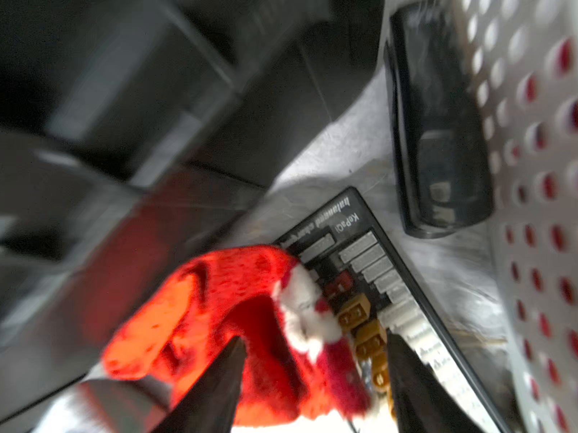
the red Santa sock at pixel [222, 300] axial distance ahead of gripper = 20 mm
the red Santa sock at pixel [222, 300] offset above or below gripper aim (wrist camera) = 5 mm up
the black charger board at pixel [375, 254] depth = 121 mm
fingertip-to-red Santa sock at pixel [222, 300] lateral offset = 45 mm to the left
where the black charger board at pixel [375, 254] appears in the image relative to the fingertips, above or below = above
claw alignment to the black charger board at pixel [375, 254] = 28 mm to the right and 16 mm up
